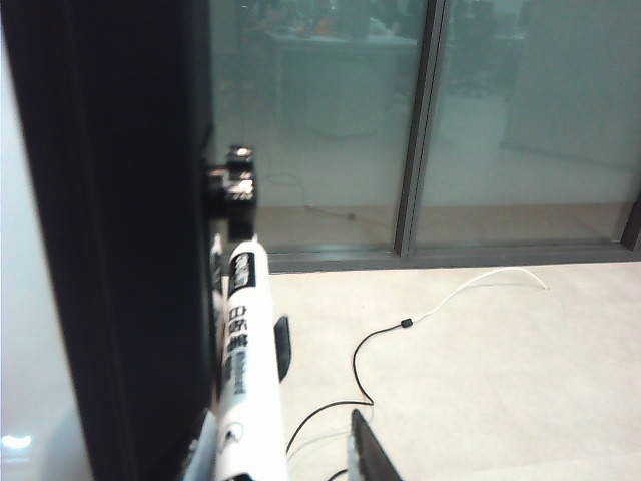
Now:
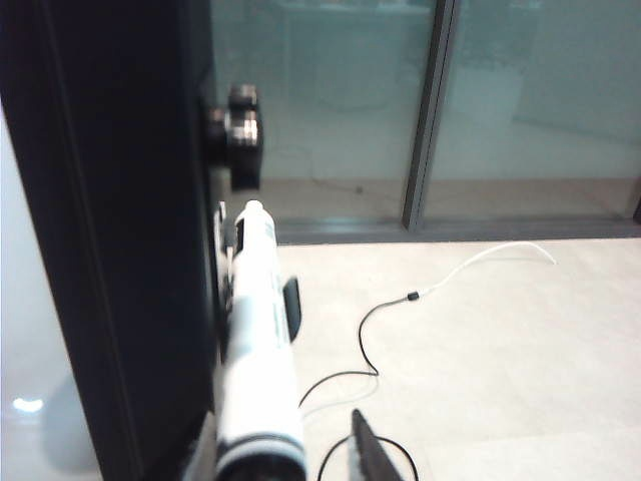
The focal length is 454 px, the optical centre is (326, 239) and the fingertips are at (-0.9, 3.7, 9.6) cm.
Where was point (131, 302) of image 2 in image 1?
[139, 337]
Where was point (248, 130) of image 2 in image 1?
[244, 188]
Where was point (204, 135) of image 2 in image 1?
[205, 192]
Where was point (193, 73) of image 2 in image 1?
[198, 141]
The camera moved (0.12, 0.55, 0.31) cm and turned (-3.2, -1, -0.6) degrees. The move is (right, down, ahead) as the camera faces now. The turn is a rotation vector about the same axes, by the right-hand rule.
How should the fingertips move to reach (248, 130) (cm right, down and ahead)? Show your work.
Same point in image 1: (244, 188)
Lens distortion: small
With the camera's turn undone = (244, 188) rotated by (3.2, 1, 0.6) degrees = (252, 162)
Parallax in y = 162 - 130 = 32 px
Pixels from centre = 162 - 239 = -77 px
Depth = (focal length * move down - pixels from centre * move ahead) / parallax = (454 * 0.55 - (-77) * 0.31) / 32 = (249.7 - (-23.87)) / 32 = 273.57 / 32 = 8.5 cm
Right of the camera = (x - centre x) * depth / focal length = (248 - 326) * 8.5 / 454 = -1.5 cm
Down from the camera = (y - centre y) * depth / focal length = (130 - 239) * 8.5 / 454 = -2.0 cm
Offset = (right, down, depth) - fingertips = (-1.5, -2.0, 8.5) - (-0.9, 3.7, 9.6) = (-0.6, -5.7, -1.1) cm
Between the fingers? no
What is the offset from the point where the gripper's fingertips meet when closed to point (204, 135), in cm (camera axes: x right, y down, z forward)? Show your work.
Same point in image 1: (205, 192)
Lens distortion: small
With the camera's turn undone = (205, 192) rotated by (3.2, 1, 0.6) degrees = (213, 165)
Parallax in y = 165 - 135 = 30 px
Pixels from centre = 165 - 239 = -74 px
Depth = (focal length * move down - pixels from centre * move ahead) / parallax = (454 * 0.55 - (-74) * 0.31) / 30 = (249.7 - (-22.94)) / 30 = 272.64 / 30 = 9.1 cm
Right of the camera = (x - centre x) * depth / focal length = (204 - 326) * 9.1 / 454 = -2.4 cm
Down from the camera = (y - centre y) * depth / focal length = (135 - 239) * 9.1 / 454 = -2.1 cm
Offset = (right, down, depth) - fingertips = (-2.4, -2.1, 9.1) - (-0.9, 3.7, 9.6) = (-1.5, -5.8, -0.5) cm
Between the fingers? no
